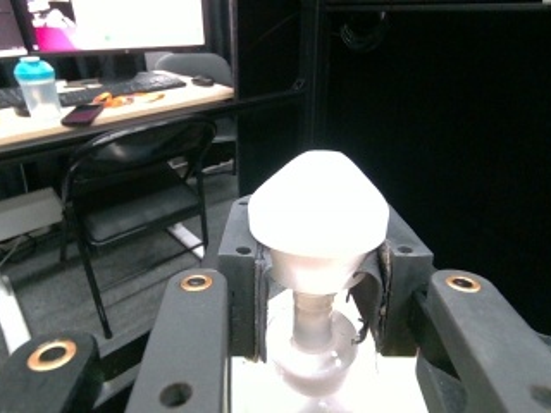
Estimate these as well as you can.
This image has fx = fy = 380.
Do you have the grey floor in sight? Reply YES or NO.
YES
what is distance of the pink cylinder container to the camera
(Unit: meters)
I don't see any pink cylinder container in this image.
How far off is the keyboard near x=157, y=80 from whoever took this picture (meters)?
About 1.42 meters from the camera.
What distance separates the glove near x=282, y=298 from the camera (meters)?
I don't see a glove.
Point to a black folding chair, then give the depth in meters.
x=138, y=184, 1.31 meters
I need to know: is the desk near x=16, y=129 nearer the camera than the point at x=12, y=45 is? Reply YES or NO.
YES
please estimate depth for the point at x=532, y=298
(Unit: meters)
About 1.12 meters from the camera.
